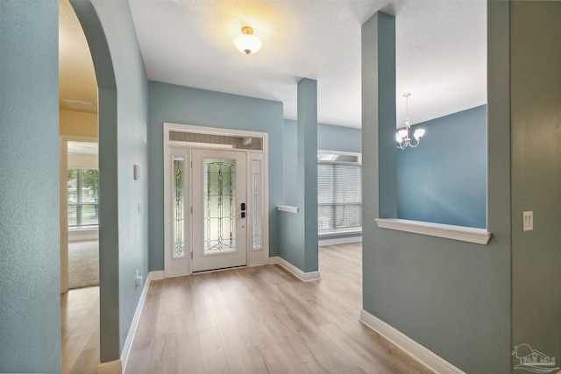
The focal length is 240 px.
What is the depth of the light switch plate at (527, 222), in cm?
146.6
